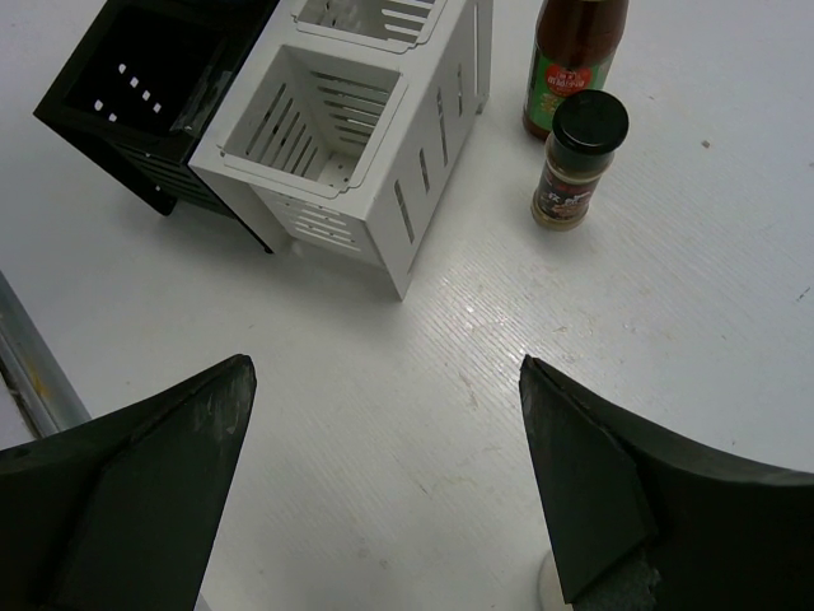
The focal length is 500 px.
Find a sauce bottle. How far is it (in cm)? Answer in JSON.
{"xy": [580, 32], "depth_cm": 28.7}
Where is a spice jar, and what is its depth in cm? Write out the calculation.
Pixel: (589, 126)
Endpoints: (546, 145), (602, 173)
Span in the image = √((602 - 546)² + (173 - 145)²) = 63 px
Physical span ≈ 3.6 cm
Depth = focal length × physical span / span in the image = 500 × 3.6 / 63 = 28.6 cm
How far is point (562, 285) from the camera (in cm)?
35.4
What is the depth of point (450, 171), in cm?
36.7
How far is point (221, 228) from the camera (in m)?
0.401
